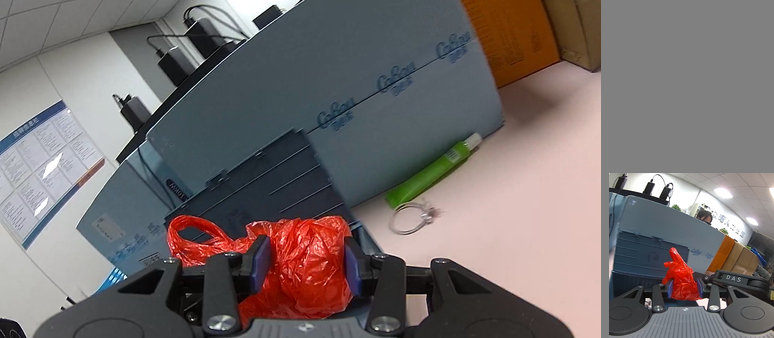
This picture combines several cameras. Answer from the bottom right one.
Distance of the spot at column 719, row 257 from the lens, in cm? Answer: About 67.0 cm
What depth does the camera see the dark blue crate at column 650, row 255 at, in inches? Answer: About 9.0 in
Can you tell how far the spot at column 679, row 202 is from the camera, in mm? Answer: About 3596 mm
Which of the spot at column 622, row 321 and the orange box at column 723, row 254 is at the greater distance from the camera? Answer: The orange box at column 723, row 254
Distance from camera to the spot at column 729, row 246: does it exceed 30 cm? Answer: Yes
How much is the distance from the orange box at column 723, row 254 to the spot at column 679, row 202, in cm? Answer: About 376.3 cm
